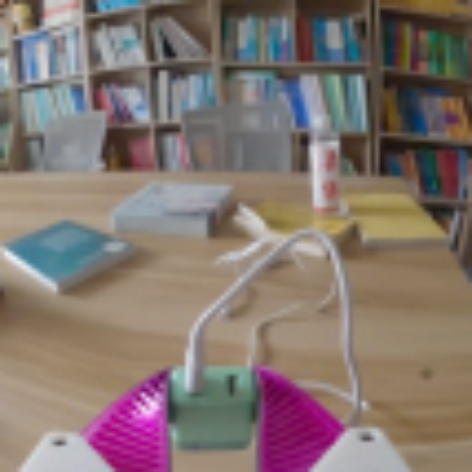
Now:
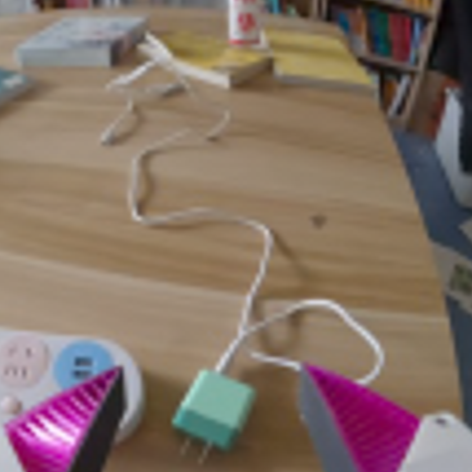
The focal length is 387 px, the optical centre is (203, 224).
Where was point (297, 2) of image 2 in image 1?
[352, 154]
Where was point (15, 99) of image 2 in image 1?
[118, 265]
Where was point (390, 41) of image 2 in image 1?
[440, 179]
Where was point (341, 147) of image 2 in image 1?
[432, 303]
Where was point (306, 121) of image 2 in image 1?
[398, 283]
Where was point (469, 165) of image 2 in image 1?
out of view
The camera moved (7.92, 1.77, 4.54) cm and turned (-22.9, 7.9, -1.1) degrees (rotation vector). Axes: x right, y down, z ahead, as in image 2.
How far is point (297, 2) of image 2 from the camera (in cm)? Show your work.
Same point in image 1: (352, 154)
Lens distortion: too large to triangulate
Depth: about 178.9 cm
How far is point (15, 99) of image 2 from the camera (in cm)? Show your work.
Same point in image 1: (118, 265)
Lens distortion: too large to triangulate
Depth: about 58.2 cm
